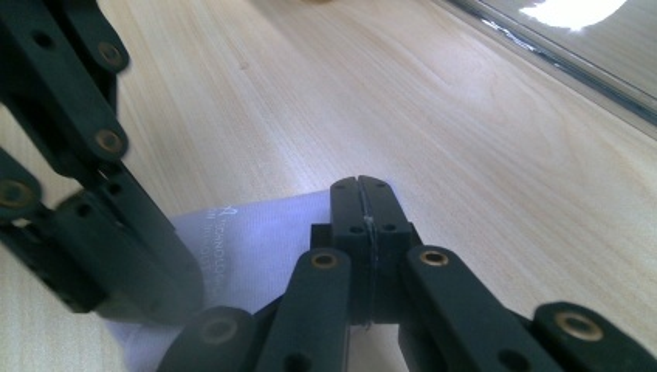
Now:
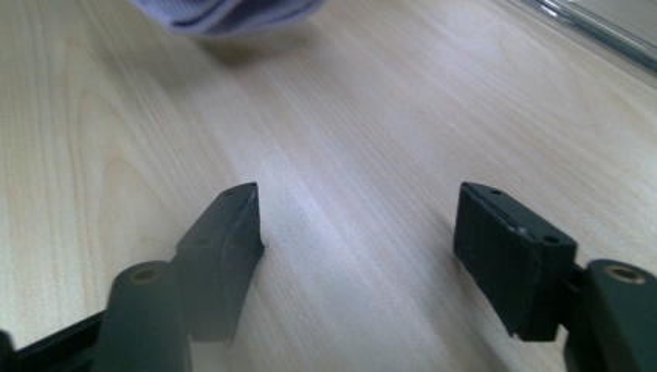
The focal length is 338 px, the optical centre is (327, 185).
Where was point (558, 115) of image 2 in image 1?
[544, 166]
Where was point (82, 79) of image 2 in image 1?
hidden
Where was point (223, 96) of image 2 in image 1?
[226, 153]
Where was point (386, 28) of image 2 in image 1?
[379, 78]
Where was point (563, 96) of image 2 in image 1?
[550, 146]
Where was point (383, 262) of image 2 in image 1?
hidden
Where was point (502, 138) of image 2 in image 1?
[486, 192]
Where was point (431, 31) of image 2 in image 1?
[423, 80]
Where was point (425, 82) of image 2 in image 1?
[413, 134]
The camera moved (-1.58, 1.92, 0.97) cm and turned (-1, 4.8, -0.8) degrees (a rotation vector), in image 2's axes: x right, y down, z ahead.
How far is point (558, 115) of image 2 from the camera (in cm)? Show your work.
In image 1: (544, 166)
Lens distortion: small
Without the rotation = (544, 166) rotated by (1, -4.8, 0.8) degrees = (506, 164)
Shift in x = 506 − 558 = -52 px
Pixels from centre = 506 − 327 = 179 px
Depth = (focal length × move right − pixels from centre × move ahead) / shift = (338 × (-1.58) − 179 × 0.97) / (-52) = (-534.04 − 173.63) / (-52) = -707.67 / (-52) = 13.6 cm
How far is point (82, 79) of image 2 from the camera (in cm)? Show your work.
In image 1: hidden, so can't triangulate
Depth by eye ≈ 14.8 cm
